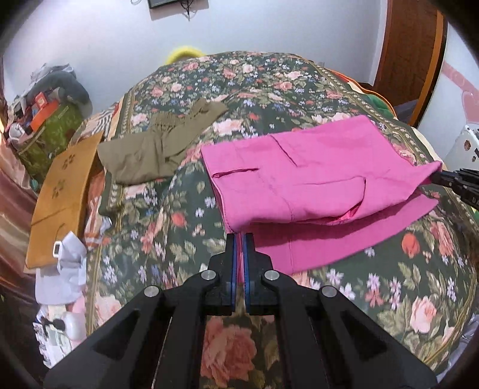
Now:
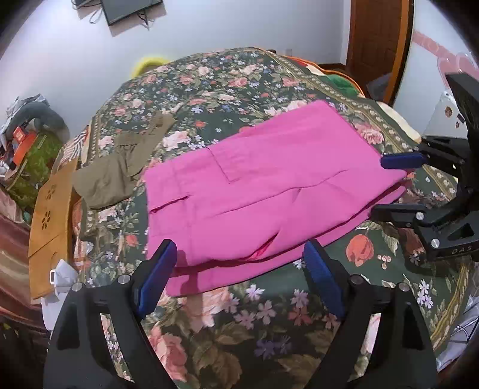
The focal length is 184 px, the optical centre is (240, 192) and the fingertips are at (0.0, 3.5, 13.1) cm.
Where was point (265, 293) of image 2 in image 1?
[345, 277]
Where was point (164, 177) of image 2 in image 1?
[224, 152]
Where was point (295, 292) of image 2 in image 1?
[369, 276]
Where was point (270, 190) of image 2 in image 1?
[339, 175]
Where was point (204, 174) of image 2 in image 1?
[268, 155]
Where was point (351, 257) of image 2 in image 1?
[405, 250]
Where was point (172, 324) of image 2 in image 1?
[239, 315]
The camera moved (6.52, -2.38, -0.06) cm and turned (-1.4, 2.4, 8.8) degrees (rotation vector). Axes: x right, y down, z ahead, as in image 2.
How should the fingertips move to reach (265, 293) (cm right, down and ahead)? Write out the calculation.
Match in image 1: (345, 277)
Lens distortion: too large to triangulate
Depth by eye ≈ 11.8 cm
Right of the camera ≈ 1.8 cm
Down from the camera ≈ 7.3 cm
From the fingertips = (right, down, depth) - fingertips = (1.8, 7.3, 11.8) - (0.0, 3.5, 13.1) = (1.8, 3.8, -1.3) cm
Is that point where the fingertips would close? no
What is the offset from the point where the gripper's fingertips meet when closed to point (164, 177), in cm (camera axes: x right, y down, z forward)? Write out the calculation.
Match in image 1: (224, 152)
Lens distortion: too large to triangulate
Depth by eye ≈ 22.6 cm
Right of the camera ≈ -10.0 cm
Down from the camera ≈ -2.0 cm
From the fingertips = (right, down, depth) - fingertips = (-10.0, -2.0, 22.6) - (0.0, 3.5, 13.1) = (-10.0, -5.5, 9.5) cm
Is that point where the fingertips would close? no
